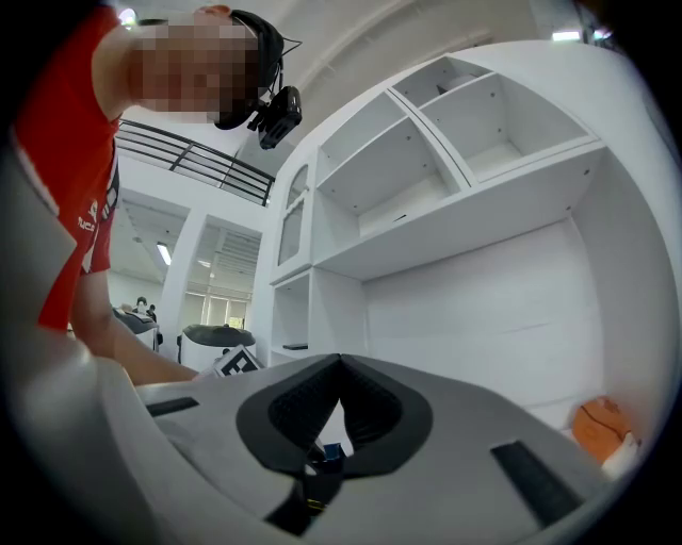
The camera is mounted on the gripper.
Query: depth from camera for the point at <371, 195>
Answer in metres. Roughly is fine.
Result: Maybe 0.6 m.
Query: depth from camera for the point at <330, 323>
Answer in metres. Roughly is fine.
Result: Maybe 0.4 m.
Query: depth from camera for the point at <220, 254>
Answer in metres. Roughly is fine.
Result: Maybe 2.5 m.
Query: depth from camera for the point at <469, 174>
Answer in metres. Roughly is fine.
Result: Maybe 0.2 m.
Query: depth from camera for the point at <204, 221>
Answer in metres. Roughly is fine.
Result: Maybe 1.5 m.
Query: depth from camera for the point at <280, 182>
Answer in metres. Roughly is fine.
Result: Maybe 2.0 m.
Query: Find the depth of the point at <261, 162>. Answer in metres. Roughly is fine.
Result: 2.6 m or so.
